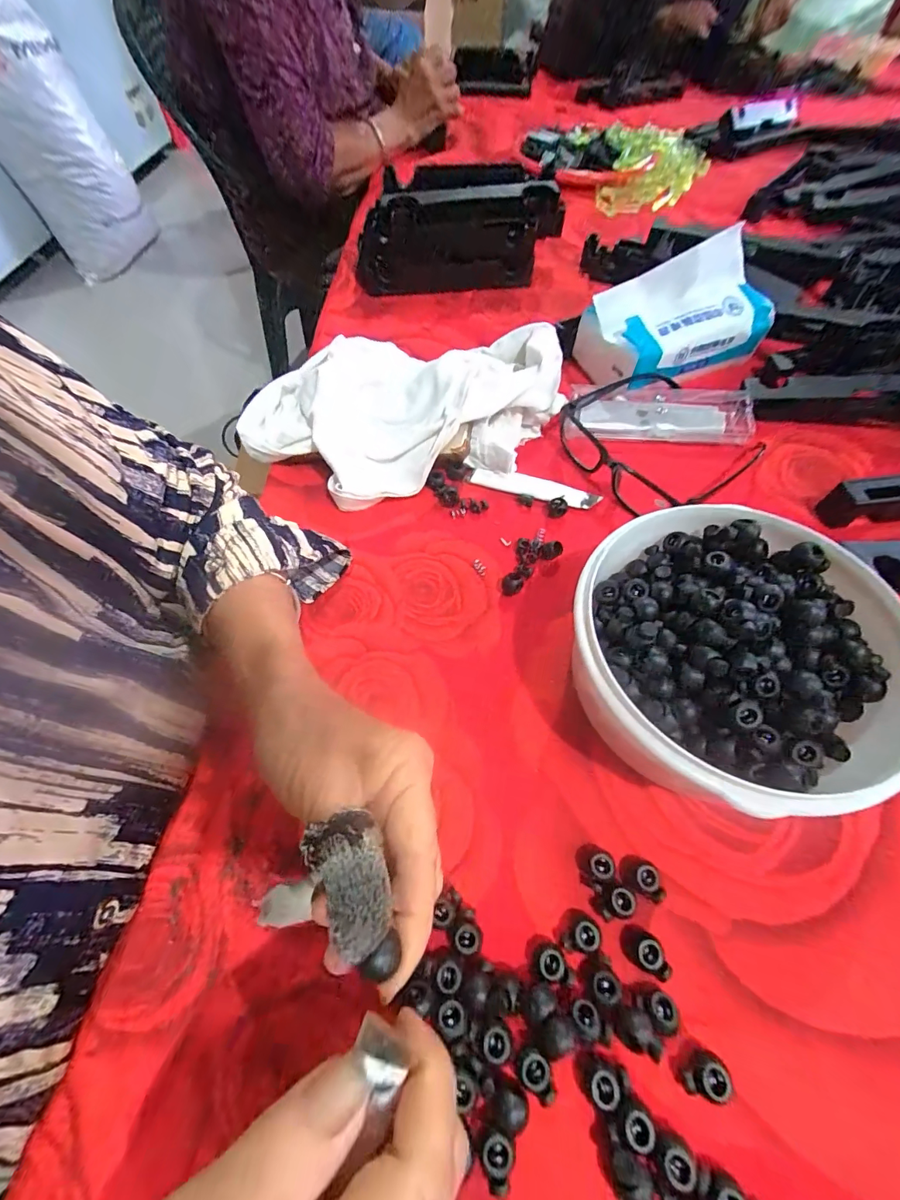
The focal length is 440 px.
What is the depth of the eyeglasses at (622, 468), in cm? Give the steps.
Edges: (572, 397), (716, 495)
Real span: about 14.7 cm
Span in pixels = sqrt((716 - 572)^2 + (495 - 397)^2) = 174 px
Distance from the camera = focal length * real span / span in pixels = 440 * 14.7 / 174 = 37.2 cm
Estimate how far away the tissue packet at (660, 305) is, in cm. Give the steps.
Edges: (587, 378), (758, 290)
Real span: about 18.0 cm
Span in pixels = sqrt((758 - 587)^2 + (378 - 290)^2) = 192 px
Distance from the camera = focal length * real span / span in pixels = 440 * 18.0 / 192 = 41.2 cm
